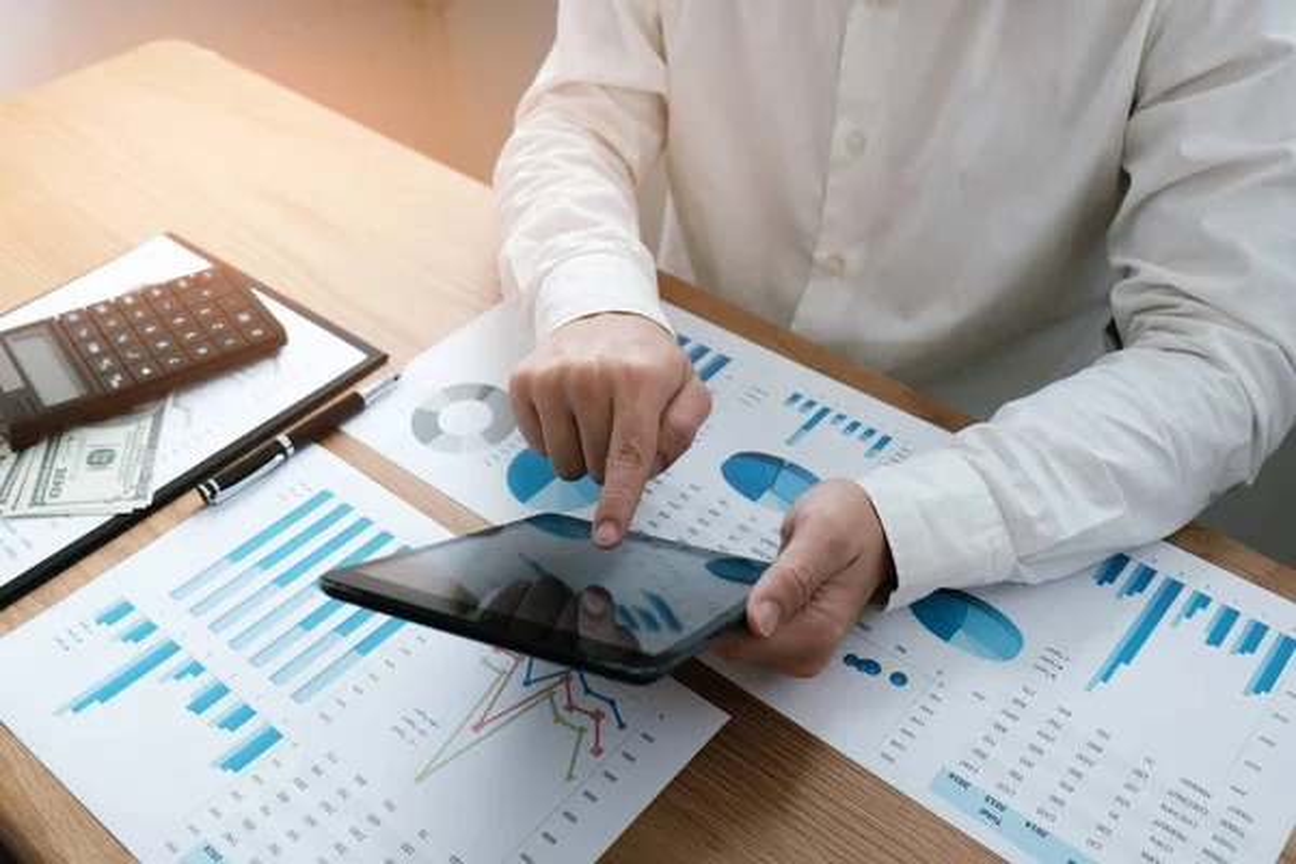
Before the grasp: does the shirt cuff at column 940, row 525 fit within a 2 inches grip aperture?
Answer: No.
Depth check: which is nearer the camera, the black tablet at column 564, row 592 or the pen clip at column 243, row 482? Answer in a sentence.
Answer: Out of the black tablet at column 564, row 592 and the pen clip at column 243, row 482, closest to the camera is the black tablet.
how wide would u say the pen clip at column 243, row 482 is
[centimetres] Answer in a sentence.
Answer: To grasp the pen clip at column 243, row 482, the gripper must open about 0.5 centimetres.
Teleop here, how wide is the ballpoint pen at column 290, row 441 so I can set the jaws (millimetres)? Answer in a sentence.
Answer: The ballpoint pen at column 290, row 441 has a width of 12 millimetres.
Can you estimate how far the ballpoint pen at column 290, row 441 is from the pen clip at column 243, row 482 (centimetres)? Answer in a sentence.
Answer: The estimated distance from the ballpoint pen at column 290, row 441 to the pen clip at column 243, row 482 is 3.5 centimetres.
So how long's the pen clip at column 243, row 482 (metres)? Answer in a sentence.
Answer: The length of the pen clip at column 243, row 482 is about 0.046 metres.
